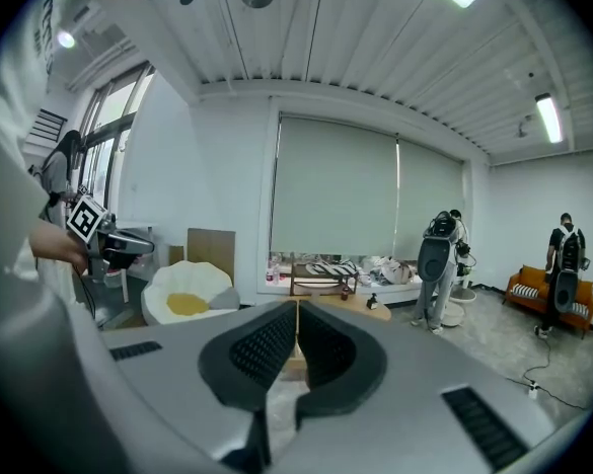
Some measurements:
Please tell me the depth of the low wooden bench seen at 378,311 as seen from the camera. roughly 1.18 m
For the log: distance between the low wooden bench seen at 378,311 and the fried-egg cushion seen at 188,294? roughly 1.83 m
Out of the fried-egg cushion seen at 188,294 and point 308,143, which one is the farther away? point 308,143
